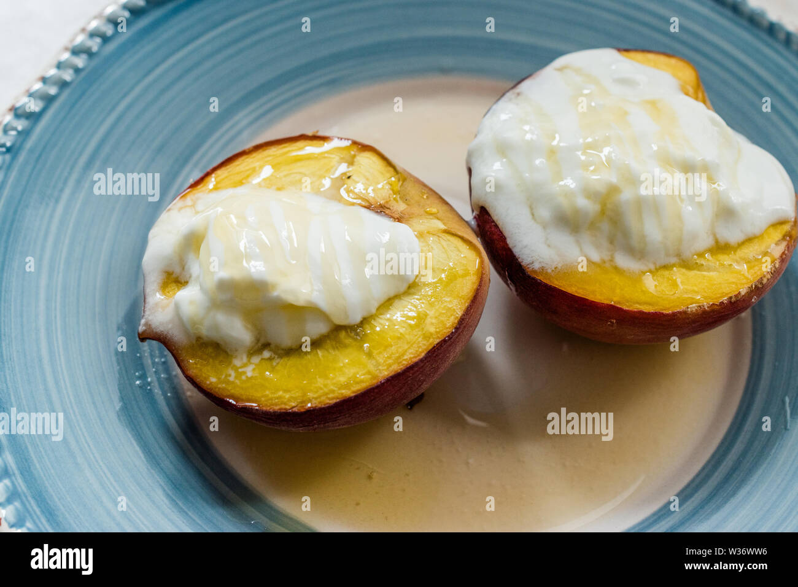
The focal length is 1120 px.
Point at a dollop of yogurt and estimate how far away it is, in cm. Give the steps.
Location: (619, 169)
Edges: (470, 147), (793, 195)
Size in the image = √((793 − 470)² + (195 − 147)²) = 327 px
Physical size ≈ 7.1 cm
Distance = focal length × physical size / size in the image = 1120 × 7.1 / 327 = 24.3 cm
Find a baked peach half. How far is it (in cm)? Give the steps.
Location: (311, 283)
Edges: (146, 281), (486, 286)
Size in the image = √((486 − 146)² + (286 − 281)²) = 340 px
Physical size ≈ 7.0 cm
Distance = focal length × physical size / size in the image = 1120 × 7.0 / 340 = 23.1 cm
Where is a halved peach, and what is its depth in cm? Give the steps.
Location: (364, 345)
Edges: (278, 427), (409, 175)
Size in the image = √((409 − 278)² + (427 − 175)²) = 284 px
Physical size ≈ 5.9 cm
Distance = focal length × physical size / size in the image = 1120 × 5.9 / 284 = 23.3 cm
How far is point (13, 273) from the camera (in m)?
0.26
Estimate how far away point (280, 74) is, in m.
0.29
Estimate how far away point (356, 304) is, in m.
0.23
